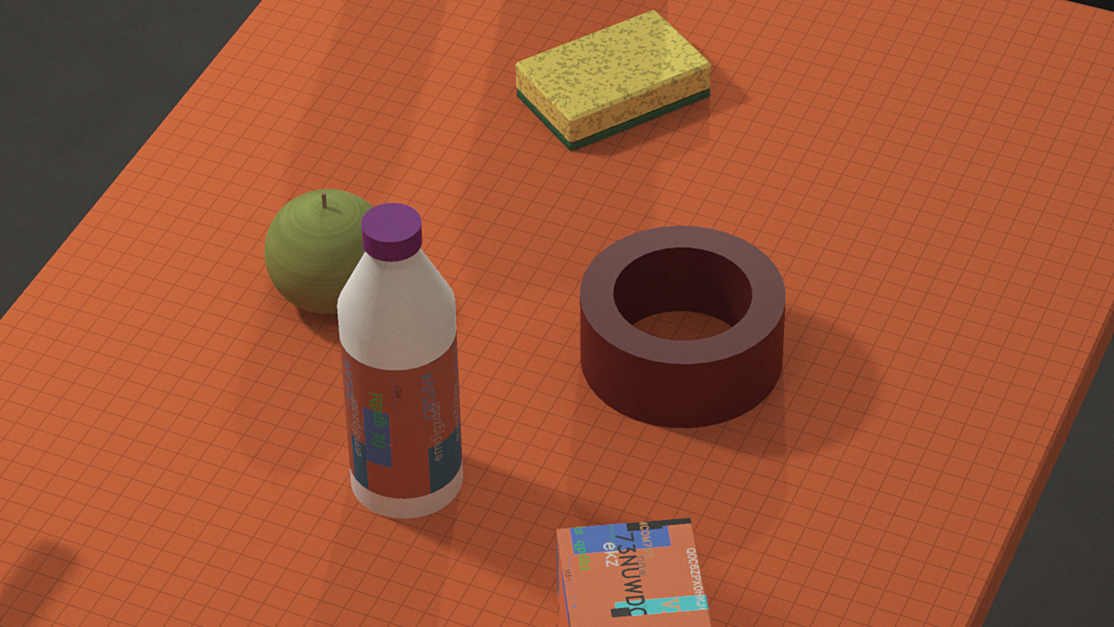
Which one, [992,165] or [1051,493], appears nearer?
[992,165]

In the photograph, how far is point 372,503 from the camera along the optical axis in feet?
5.653

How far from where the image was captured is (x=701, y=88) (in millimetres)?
1971

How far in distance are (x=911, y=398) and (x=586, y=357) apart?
0.589 feet

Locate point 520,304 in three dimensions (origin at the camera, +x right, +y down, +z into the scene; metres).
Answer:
(-0.020, -0.005, 1.846)

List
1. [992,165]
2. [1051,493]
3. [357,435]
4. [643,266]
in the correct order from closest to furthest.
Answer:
[357,435], [643,266], [992,165], [1051,493]

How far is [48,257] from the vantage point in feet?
10.081

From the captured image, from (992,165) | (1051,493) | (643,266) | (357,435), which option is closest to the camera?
(357,435)

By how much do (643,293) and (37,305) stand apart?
0.344 metres

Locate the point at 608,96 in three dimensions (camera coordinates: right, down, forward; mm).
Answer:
(31, -129, 1941)

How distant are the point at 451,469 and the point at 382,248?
156mm

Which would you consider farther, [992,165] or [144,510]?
[992,165]

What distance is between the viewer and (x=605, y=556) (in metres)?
1.490

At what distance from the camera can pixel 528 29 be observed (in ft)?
6.670

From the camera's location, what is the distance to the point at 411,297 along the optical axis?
163.3 cm

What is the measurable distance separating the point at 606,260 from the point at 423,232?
0.140 metres

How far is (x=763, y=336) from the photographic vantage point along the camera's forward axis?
1753 millimetres

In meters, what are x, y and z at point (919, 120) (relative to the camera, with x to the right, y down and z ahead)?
(0.218, -0.116, 1.962)

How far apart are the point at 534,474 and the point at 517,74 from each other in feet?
1.052

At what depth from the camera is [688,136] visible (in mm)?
1954

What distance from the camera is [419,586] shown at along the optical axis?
5.535ft

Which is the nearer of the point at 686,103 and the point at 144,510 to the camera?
the point at 144,510

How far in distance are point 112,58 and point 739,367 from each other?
5.454 ft
